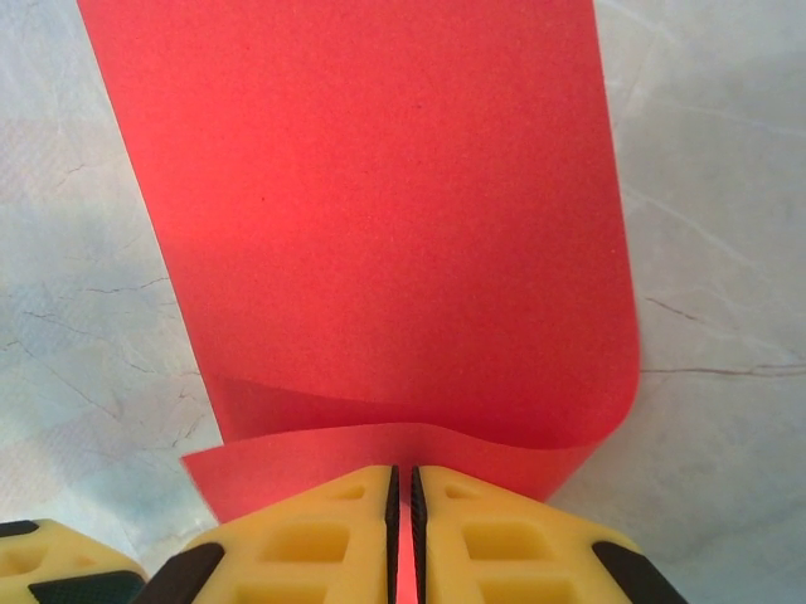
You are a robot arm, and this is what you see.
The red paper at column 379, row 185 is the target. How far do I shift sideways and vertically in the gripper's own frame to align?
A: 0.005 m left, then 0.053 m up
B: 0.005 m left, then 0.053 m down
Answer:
A: 0.005 m left, then 0.053 m up
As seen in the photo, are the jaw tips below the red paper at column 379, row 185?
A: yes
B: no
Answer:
A: yes
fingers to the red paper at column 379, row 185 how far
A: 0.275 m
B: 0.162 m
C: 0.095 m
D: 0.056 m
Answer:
D: 0.056 m
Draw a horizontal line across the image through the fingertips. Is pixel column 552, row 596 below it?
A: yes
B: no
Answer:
A: yes
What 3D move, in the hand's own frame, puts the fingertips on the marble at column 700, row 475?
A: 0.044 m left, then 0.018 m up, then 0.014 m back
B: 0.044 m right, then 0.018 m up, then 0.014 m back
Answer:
B: 0.044 m right, then 0.018 m up, then 0.014 m back
